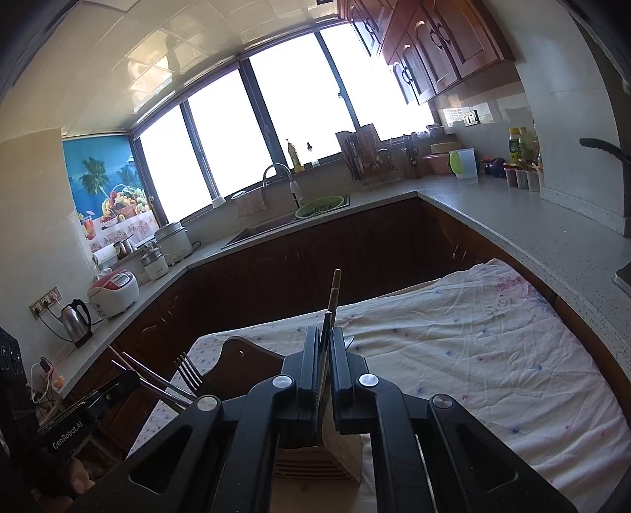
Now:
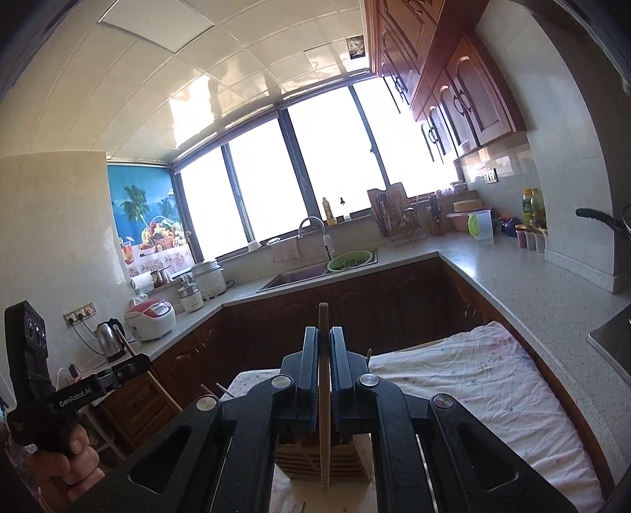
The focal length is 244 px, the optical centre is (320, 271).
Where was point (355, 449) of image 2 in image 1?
[330, 453]
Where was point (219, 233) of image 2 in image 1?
[182, 193]
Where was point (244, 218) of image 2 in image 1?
[207, 175]
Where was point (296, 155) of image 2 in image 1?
[259, 104]
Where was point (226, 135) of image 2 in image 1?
[185, 92]
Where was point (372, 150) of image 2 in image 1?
[340, 94]
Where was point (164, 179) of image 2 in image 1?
[123, 147]
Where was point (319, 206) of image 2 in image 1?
[284, 153]
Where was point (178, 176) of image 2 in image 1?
[137, 142]
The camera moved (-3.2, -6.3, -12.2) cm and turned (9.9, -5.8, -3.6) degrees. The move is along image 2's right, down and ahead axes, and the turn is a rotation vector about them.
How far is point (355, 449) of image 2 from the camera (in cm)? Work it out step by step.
Match in image 1: (330, 453)
Lens distortion: too large to triangulate
Depth by eye ~ 23.8 cm
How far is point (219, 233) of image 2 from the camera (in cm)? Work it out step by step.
Match in image 1: (182, 193)
Lens distortion: too large to triangulate
Depth by eye ~ 227.6 cm
